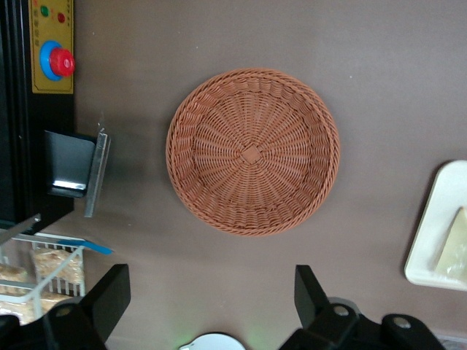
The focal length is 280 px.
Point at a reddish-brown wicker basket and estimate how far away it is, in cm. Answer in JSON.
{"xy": [252, 151], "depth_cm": 51.5}
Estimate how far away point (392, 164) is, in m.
0.52
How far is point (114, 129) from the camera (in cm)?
54.1
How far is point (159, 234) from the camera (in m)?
0.61
